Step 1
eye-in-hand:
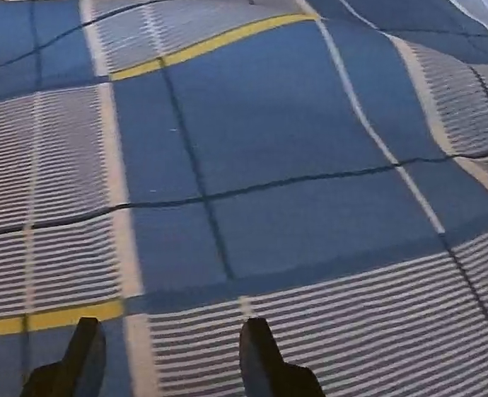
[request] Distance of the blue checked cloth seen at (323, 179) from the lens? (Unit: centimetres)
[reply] 19.5
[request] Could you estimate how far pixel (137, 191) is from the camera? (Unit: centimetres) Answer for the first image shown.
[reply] 18.3
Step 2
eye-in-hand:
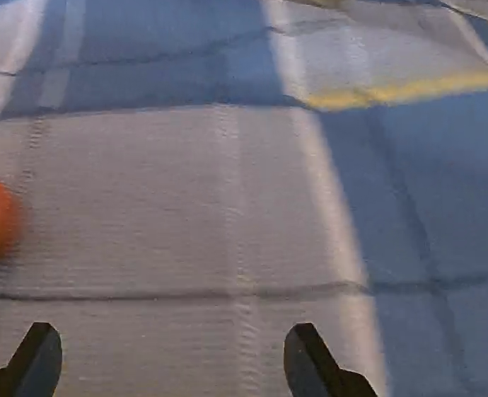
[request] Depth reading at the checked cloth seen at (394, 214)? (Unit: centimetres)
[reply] 17.6
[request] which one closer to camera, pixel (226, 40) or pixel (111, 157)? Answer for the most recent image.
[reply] pixel (111, 157)
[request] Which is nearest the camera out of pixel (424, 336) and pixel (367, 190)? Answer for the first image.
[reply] pixel (424, 336)
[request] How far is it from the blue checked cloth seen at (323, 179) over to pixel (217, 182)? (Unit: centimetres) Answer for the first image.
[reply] 4.8
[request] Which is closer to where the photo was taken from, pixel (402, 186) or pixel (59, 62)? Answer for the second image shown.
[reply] pixel (402, 186)
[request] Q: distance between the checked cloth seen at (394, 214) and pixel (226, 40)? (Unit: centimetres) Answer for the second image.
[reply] 13.5
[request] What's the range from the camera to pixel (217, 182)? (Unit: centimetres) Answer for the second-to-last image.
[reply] 19.0
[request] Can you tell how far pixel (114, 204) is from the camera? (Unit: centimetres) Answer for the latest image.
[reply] 17.2
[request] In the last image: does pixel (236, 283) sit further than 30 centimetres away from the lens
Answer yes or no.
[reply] No.
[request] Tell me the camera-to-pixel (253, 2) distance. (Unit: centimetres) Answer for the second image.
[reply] 24.1
